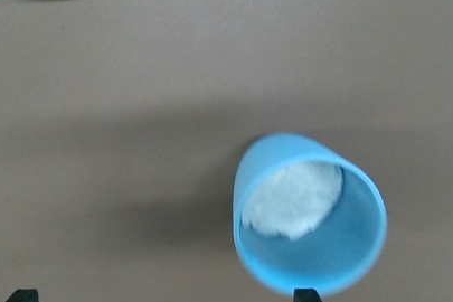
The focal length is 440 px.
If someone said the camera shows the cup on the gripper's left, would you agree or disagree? disagree
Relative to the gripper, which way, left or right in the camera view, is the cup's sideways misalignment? right
